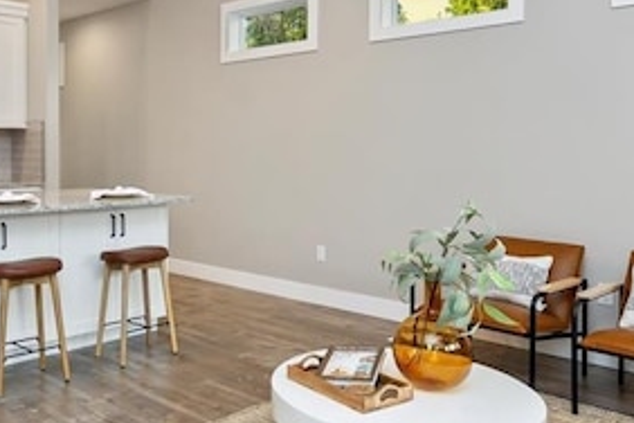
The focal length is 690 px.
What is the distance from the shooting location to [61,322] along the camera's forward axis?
3.64m

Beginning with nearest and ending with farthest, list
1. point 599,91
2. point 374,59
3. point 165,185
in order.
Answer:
1. point 599,91
2. point 374,59
3. point 165,185

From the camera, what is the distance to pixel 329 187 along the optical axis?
5.71m

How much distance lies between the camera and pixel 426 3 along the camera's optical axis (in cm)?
519

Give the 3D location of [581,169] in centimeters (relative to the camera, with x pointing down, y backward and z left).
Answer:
(-27, -457, -155)

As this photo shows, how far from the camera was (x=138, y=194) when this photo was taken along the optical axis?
430 centimetres

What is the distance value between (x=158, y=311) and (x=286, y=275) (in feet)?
5.00

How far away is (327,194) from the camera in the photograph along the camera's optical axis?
225 inches

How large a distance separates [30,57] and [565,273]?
15.9ft

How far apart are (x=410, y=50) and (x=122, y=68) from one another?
347cm

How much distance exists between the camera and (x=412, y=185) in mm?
5256

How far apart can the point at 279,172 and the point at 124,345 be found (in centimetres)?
240

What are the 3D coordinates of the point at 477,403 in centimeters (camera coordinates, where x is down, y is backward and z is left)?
(66, -262, -53)

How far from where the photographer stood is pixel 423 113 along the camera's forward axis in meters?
5.16

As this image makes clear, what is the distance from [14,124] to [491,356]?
4.52 metres

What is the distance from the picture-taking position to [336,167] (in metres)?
5.66

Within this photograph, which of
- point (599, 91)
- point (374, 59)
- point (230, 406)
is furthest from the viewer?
point (374, 59)

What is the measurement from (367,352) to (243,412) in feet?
2.91

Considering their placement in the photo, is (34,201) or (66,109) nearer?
(34,201)

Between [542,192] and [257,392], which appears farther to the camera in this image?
[542,192]

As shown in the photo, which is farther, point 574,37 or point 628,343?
point 574,37

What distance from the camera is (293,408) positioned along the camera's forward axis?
243cm

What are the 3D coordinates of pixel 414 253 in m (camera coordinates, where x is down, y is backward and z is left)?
(0.14, -2.65, -0.33)
